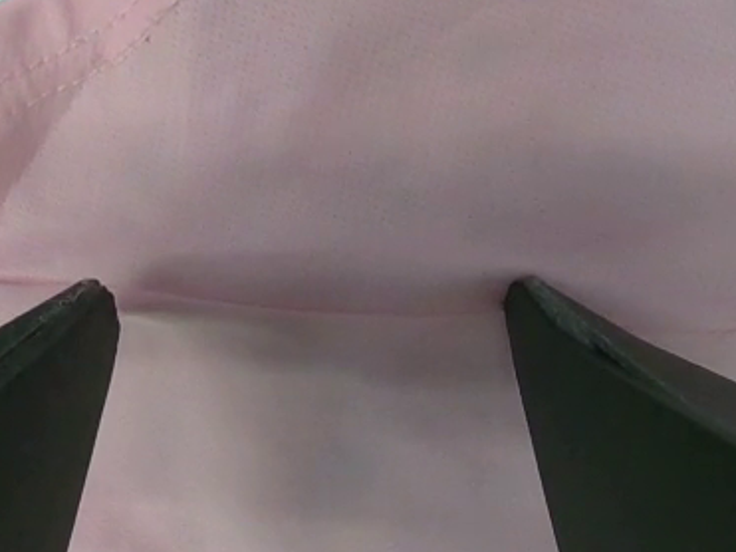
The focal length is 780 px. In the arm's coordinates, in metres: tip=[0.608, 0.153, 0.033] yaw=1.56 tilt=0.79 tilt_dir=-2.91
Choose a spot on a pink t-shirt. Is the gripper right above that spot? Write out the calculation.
Pink t-shirt: at (425, 48)
Where the gripper would land: (319, 284)
Gap right in the picture ≈ 0.021 m
Gap up in the picture ≈ 0.046 m
Picture right, in the arm's axes = (cos(yaw), sin(yaw)) = (cos(1.56), sin(1.56)) = (0.011, 1.000)
Picture up, in the arm's axes = (-sin(yaw), cos(yaw)) = (-1.000, 0.011)
Move = gap right * picture right + gap up * picture up = 0.021 * (0.011, 1.000) + 0.046 * (-1.000, 0.011) = (-0.046, 0.022) m
Goal = tip + move = (0.608, 0.153) + (-0.046, 0.022) = (0.562, 0.175) m
Distance to move = sqrt((-0.046)^2 + 0.022^2) = 0.051 m
Lined up (within 0.02 m)? 0.051 >= 0.02, so no
